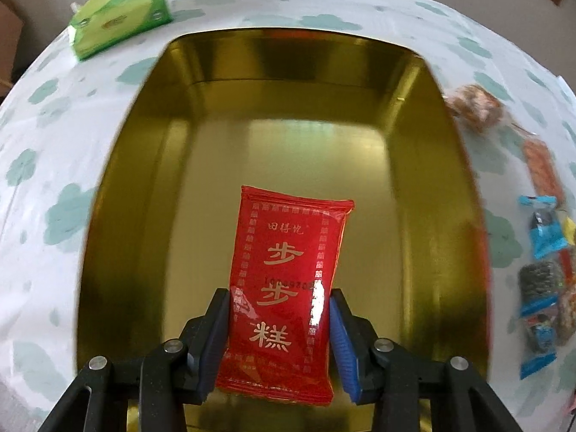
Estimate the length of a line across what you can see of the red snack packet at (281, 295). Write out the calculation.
True span ~ 4.2 cm
Endpoints: (229, 289), (328, 301)
Span in the image = sqrt((328 - 229)**2 + (301 - 289)**2) = 100 px
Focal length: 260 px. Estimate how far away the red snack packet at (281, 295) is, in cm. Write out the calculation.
Depth = focal length * true span / span in the image = 260 * 4.2 / 100 = 10.9 cm
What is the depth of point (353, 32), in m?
0.214
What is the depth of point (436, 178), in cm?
13.3
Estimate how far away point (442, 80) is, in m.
0.196
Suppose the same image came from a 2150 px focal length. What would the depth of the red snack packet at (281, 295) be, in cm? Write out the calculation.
Depth = focal length * true span / span in the image = 2150 * 4.2 / 100 = 90.3 cm
